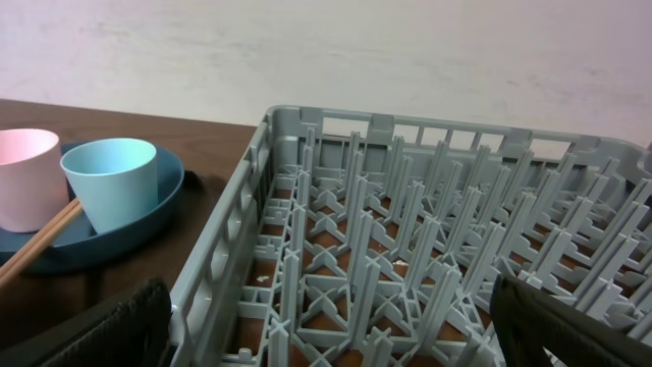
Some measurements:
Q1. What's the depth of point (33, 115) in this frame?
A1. 567 millimetres.

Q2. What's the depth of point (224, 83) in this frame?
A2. 574 millimetres.

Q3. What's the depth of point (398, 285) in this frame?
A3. 293 millimetres.

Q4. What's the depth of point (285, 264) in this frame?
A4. 236 millimetres.

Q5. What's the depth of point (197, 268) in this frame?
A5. 186 millimetres.

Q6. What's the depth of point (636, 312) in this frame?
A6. 291 millimetres.

